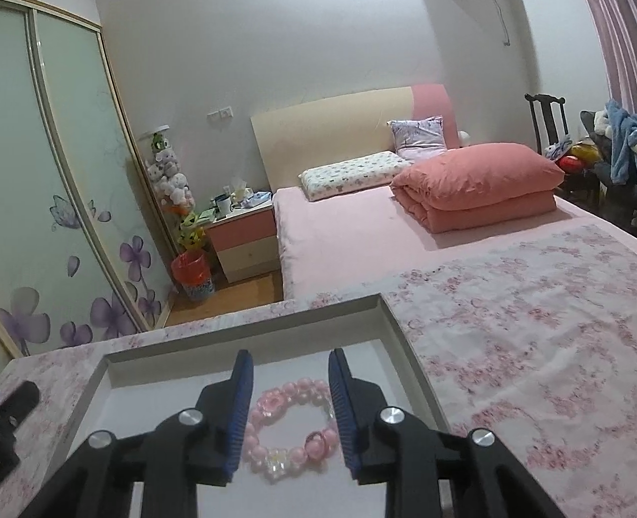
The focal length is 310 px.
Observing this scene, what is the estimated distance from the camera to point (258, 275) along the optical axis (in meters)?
2.095

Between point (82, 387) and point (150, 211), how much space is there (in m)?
2.018

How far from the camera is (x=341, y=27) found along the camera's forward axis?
1.786 m

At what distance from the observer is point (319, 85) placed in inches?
77.03

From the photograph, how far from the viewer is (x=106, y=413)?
9.75 inches

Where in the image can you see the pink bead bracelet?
(290, 431)

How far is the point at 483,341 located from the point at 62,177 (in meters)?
1.724

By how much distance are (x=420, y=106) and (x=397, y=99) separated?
0.185 metres

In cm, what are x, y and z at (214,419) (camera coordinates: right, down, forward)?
(-3.0, 4.6, 7.6)

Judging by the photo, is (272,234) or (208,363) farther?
(272,234)

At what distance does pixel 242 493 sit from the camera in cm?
16.6

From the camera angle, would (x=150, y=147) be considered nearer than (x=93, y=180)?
No

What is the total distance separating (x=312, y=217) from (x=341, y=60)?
1302mm

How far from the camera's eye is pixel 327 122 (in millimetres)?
2009

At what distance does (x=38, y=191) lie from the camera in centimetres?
91.9

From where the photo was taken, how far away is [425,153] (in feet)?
6.243

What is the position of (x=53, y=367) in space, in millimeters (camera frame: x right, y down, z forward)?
(-435, 171, 341)

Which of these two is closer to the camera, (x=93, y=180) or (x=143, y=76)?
(x=93, y=180)
